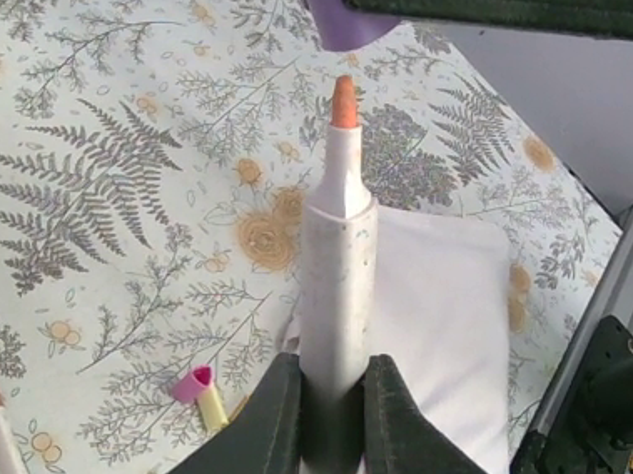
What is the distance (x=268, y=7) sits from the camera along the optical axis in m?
0.62

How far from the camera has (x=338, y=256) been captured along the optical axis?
0.11 m

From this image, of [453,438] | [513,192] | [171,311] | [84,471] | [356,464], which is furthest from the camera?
[513,192]

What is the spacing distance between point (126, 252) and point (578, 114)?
552mm

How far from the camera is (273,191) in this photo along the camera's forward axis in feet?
1.69

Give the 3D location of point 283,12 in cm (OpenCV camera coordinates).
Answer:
(-2.8, -19.1, 62.4)

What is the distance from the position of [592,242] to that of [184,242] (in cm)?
43.5

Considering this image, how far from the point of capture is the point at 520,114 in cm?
81.3

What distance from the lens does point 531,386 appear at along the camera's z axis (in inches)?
21.76

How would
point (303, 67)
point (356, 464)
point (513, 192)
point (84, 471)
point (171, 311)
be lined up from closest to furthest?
point (356, 464), point (84, 471), point (171, 311), point (303, 67), point (513, 192)

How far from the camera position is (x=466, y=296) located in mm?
510

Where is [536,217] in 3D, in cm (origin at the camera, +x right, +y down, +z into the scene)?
(20.9, -1.8, 67.4)

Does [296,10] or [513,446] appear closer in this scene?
[513,446]

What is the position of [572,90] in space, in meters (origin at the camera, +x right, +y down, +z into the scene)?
(0.277, -0.158, 0.774)

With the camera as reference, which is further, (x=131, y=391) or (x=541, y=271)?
(x=541, y=271)

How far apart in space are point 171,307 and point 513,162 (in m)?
0.41

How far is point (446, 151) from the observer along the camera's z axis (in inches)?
25.61

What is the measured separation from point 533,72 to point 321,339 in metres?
0.73

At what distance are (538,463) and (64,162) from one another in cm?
38.3

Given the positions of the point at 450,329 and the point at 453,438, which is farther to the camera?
the point at 450,329

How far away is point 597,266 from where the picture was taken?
0.69m

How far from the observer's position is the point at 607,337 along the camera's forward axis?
2.038 feet
